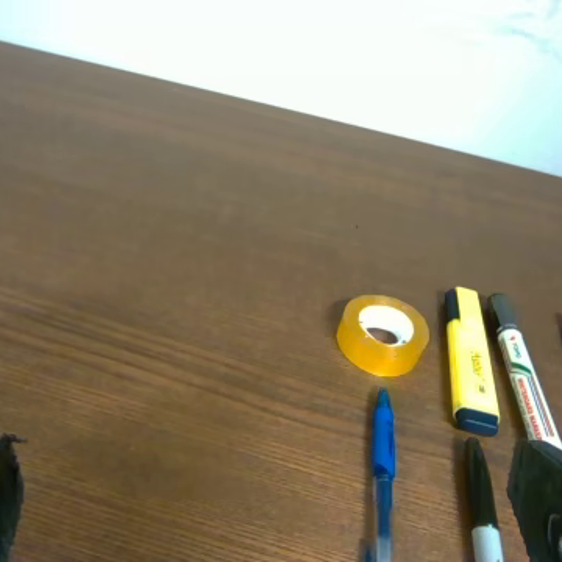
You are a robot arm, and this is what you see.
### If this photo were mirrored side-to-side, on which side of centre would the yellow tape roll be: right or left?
left

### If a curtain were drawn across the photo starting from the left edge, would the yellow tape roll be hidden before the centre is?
no

